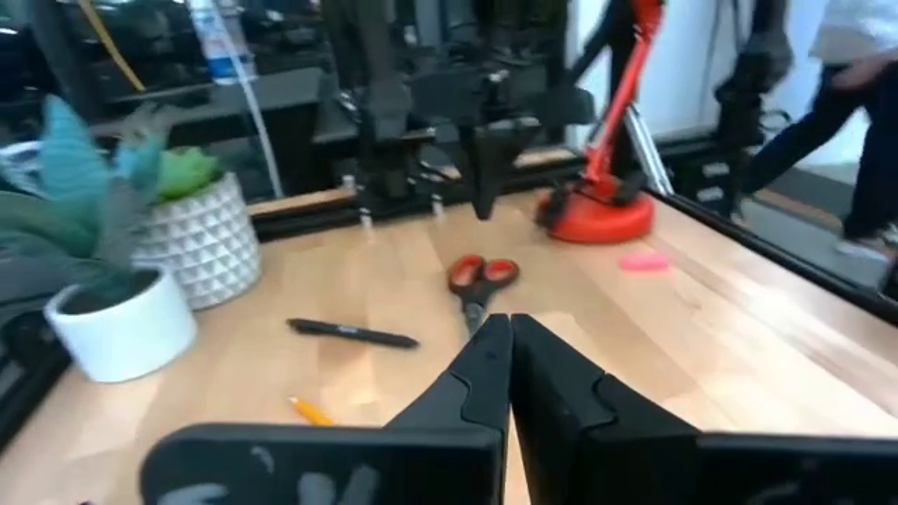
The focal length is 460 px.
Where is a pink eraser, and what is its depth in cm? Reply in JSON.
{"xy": [640, 261], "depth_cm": 50.1}
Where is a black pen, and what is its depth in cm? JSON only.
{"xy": [306, 327], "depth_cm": 44.9}
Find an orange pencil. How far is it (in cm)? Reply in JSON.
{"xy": [310, 413], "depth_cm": 35.1}
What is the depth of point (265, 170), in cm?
94.2
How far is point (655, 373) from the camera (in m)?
0.35
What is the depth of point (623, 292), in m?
0.46
